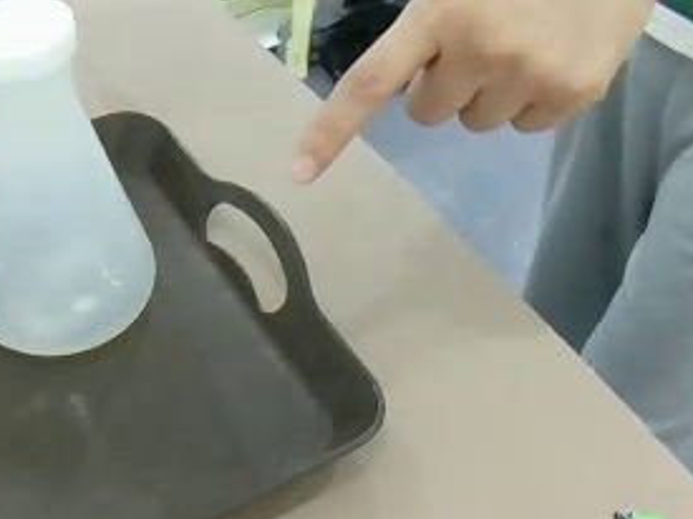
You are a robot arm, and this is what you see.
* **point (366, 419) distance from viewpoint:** 42.4 cm.
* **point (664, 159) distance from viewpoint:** 72.2 cm.
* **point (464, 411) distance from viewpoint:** 45.9 cm.
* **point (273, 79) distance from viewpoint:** 65.0 cm.
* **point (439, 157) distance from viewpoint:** 202.2 cm.
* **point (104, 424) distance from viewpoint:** 43.1 cm.
